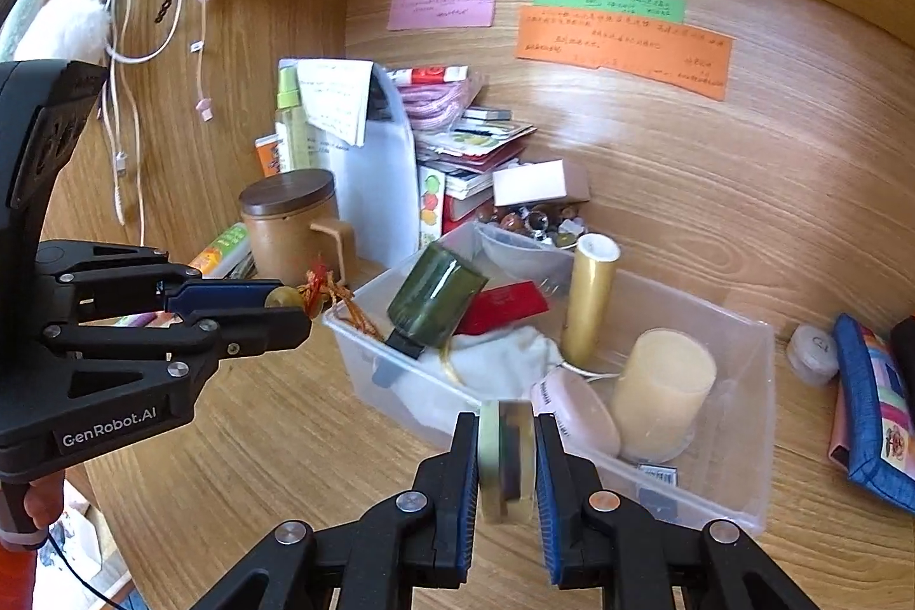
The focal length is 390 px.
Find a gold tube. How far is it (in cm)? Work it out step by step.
Position in the image: (586, 302)
Edge pixels: (569, 295), (607, 305)
Span in pixels = sqrt((607 - 569)^2 + (305 - 295)^2) = 39 px
Physical span ≈ 2.6 cm
Depth = focal length * physical span / span in pixels = 390 * 2.6 / 39 = 26.0 cm
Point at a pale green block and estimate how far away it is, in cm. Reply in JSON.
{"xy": [506, 460], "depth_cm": 10.0}
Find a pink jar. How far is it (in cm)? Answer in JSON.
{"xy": [581, 407], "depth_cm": 20.1}
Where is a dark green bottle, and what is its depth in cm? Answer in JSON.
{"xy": [435, 295], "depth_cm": 22.0}
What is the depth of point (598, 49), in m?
0.295
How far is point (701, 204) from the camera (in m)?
0.333
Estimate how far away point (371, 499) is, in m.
0.209
